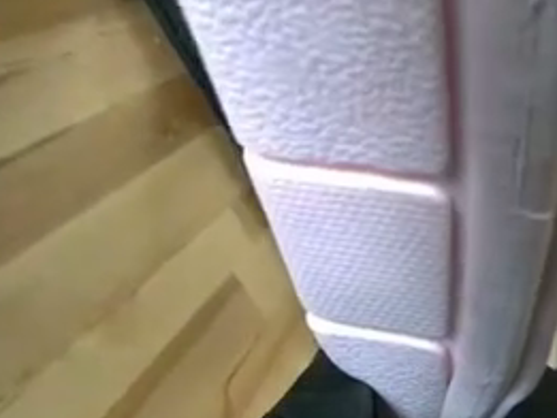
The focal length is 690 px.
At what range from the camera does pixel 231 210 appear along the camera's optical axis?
51.3 cm

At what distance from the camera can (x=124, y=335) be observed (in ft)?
1.263

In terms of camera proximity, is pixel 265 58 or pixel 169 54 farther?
pixel 169 54

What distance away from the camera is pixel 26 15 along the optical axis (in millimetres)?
424

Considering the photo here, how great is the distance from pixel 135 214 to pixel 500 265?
1.256ft

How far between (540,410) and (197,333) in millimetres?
371

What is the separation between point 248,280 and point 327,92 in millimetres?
444

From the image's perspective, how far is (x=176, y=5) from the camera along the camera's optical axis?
1.791 ft

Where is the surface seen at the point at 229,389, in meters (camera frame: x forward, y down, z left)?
(0.433, 0.112, 0.030)

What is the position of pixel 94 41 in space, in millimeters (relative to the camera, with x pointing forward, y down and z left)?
(464, -106, 115)

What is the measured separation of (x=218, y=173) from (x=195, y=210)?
5.1 centimetres

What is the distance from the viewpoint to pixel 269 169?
6.5 centimetres

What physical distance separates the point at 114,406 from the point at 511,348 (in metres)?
0.321

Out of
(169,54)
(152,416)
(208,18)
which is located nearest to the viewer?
(208,18)

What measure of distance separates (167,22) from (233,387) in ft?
0.894

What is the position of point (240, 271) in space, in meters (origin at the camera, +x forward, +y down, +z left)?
(0.490, 0.044, 0.026)

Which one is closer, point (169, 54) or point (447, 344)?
point (447, 344)

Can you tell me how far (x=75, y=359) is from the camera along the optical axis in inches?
13.92

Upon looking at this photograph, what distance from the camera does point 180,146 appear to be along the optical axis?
1.619 ft

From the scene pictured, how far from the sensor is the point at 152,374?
1.274ft

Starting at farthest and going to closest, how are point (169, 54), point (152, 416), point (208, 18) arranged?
point (169, 54) → point (152, 416) → point (208, 18)

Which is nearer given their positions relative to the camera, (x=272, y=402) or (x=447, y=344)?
(x=447, y=344)

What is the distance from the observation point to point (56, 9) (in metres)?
0.446
